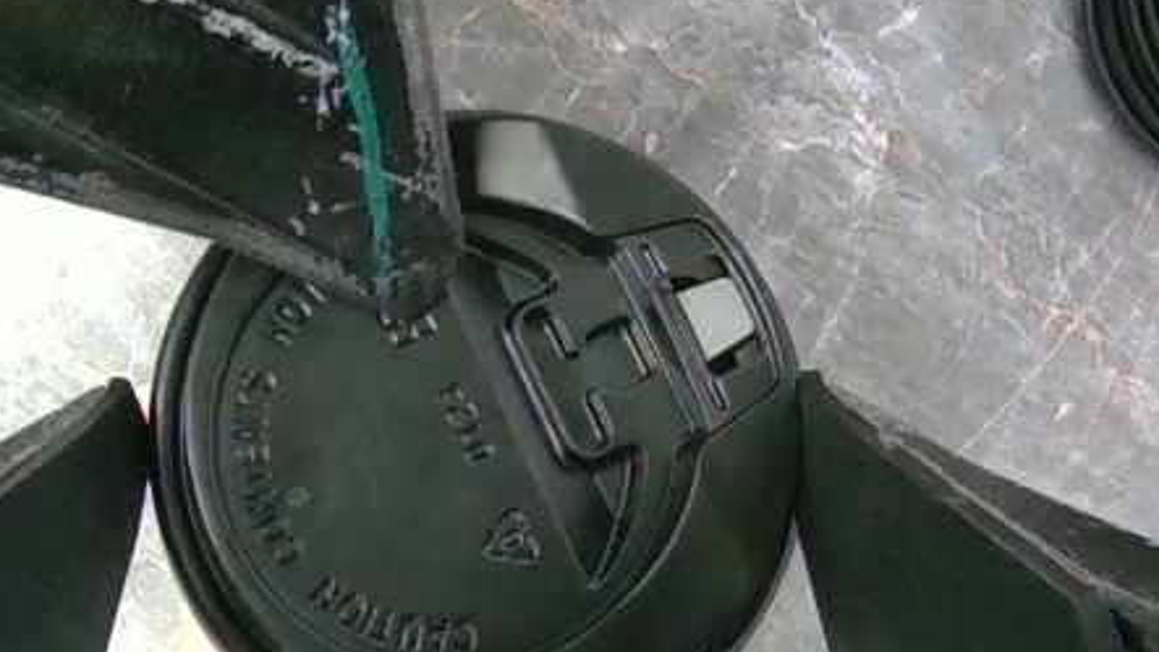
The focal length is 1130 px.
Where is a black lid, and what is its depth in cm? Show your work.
Location: (477, 493)
Edges: (202, 614), (773, 301)
Span in pixels = sqrt((773 - 202)^2 + (614 - 301)^2) = 651 px
True span ≈ 8.2 cm
Distance from the camera = focal length * true span / span in pixels = 1130 * 8.2 / 651 = 14.2 cm
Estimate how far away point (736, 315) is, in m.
0.14
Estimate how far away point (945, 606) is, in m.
0.10
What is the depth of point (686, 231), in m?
0.15
